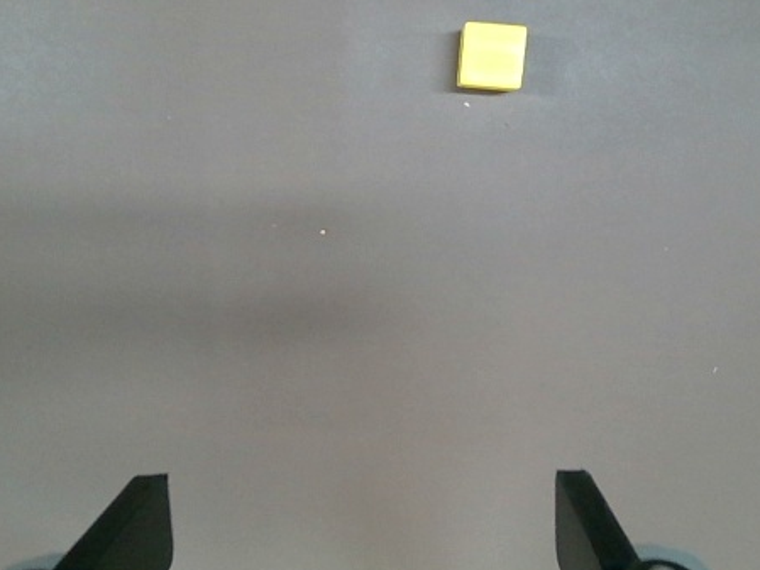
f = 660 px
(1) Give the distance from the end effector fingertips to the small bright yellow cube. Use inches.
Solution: 16.5 in
